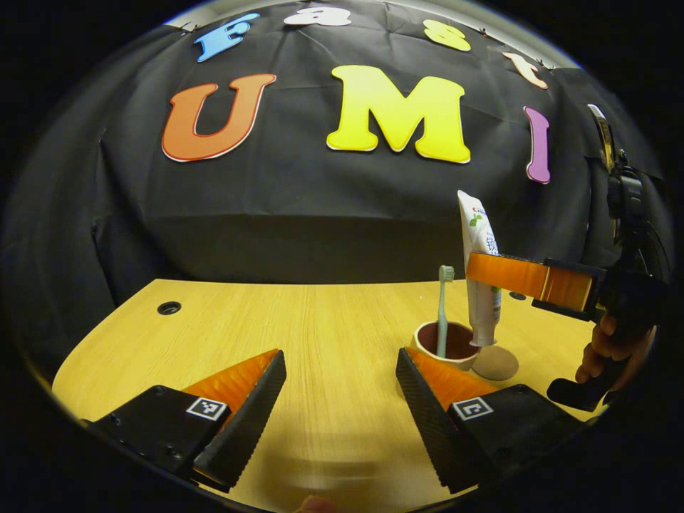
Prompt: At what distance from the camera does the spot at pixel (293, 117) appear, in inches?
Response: The depth is 15.8 inches.

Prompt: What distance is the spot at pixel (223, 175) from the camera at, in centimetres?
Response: The depth is 42.4 centimetres.

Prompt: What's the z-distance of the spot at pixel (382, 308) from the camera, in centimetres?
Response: I'd estimate 47.1 centimetres.

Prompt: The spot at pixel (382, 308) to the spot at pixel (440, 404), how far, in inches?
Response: About 15.9 inches, straight-line.

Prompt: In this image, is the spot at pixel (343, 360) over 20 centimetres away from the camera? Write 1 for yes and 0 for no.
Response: 1

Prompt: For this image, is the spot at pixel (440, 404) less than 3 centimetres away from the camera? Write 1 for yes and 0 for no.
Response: 0

